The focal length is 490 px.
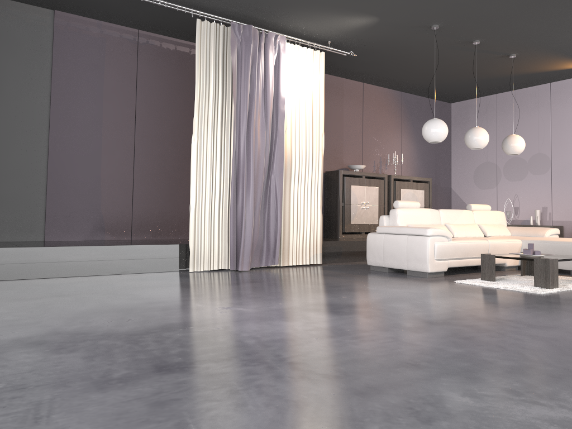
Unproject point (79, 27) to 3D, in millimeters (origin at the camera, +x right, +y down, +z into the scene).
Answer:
(-2484, -1961, 5953)

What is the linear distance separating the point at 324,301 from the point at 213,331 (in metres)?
1.23

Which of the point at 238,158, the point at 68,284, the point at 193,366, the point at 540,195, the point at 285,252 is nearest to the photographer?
the point at 193,366

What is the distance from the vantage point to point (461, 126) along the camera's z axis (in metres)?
9.90

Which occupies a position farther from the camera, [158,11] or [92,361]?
[158,11]

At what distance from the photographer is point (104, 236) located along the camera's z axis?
19.8 ft

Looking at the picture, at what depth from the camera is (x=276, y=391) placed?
1.77 metres

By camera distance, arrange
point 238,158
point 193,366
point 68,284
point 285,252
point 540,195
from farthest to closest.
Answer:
point 540,195, point 285,252, point 238,158, point 68,284, point 193,366

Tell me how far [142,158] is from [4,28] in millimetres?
2080

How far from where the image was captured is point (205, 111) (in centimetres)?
560

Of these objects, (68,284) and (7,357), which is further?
(68,284)

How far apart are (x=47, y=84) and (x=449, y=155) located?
7.46m

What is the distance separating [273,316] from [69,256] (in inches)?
106

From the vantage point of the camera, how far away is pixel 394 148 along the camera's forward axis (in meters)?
9.10

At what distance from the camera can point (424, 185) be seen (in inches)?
351

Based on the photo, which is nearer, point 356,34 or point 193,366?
point 193,366

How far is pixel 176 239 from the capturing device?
259 inches

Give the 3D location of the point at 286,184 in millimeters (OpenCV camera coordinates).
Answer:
(4, -68, 6219)

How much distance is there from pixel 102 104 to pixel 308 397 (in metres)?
5.25

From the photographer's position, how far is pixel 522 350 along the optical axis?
2.40 meters

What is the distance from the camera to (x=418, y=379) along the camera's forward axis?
1.94 metres

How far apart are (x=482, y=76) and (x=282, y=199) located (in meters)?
4.34

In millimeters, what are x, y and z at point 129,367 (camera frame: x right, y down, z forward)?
(-643, 727, 2030)
